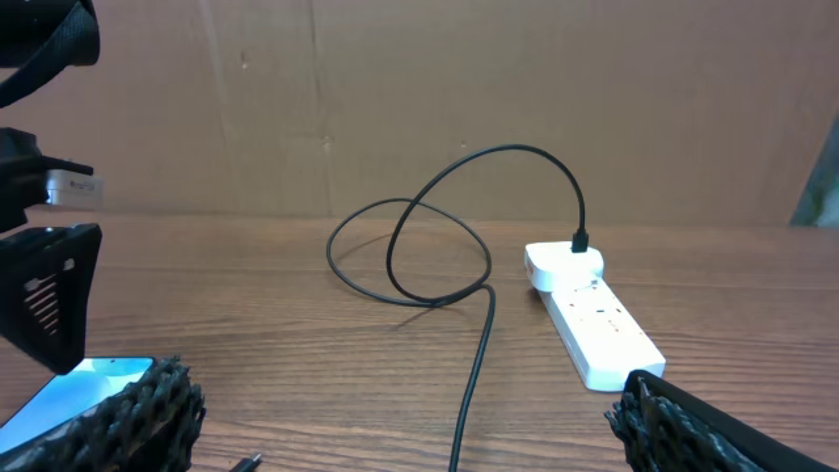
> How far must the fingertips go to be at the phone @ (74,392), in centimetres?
36.0 centimetres
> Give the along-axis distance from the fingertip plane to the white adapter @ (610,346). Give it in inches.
7.9 inches
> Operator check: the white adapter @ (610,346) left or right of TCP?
right
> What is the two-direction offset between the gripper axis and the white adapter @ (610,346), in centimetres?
15.4 centimetres to the right and 15.1 centimetres down
